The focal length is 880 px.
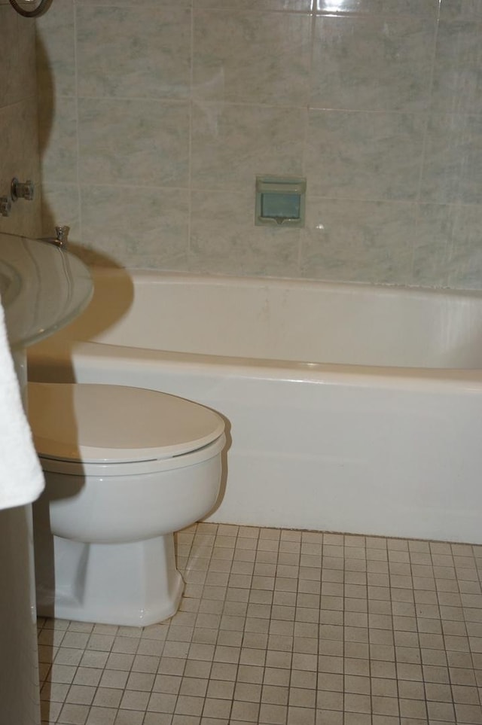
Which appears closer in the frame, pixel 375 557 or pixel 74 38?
pixel 375 557

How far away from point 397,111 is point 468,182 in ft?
0.97

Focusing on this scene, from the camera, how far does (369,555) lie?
6.84 ft

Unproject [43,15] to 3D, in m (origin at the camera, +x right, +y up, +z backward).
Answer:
(-0.56, 0.99, -2.50)

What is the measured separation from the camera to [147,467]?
1.60 m

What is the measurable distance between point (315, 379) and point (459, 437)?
36 cm

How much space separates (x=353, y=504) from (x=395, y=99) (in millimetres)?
1160

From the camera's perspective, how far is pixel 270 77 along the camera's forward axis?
250 centimetres

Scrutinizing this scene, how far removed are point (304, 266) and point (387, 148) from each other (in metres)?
0.43

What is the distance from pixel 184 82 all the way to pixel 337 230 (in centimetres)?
62

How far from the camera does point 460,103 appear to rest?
2.48 meters

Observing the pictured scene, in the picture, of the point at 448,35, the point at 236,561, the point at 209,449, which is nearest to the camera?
the point at 209,449

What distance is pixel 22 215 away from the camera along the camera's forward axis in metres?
2.50

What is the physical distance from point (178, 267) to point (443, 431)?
1.07m

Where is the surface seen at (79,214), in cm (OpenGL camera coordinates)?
(-50, 46, -271)

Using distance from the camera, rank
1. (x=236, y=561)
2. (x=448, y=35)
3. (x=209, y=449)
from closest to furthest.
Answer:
1. (x=209, y=449)
2. (x=236, y=561)
3. (x=448, y=35)

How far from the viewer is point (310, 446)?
2082 mm

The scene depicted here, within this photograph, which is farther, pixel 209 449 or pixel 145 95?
pixel 145 95

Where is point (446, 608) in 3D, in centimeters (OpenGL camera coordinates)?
(44, -53, -190)

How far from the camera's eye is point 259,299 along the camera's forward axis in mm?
2666

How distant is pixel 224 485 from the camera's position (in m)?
2.16

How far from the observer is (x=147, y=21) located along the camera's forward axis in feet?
8.16
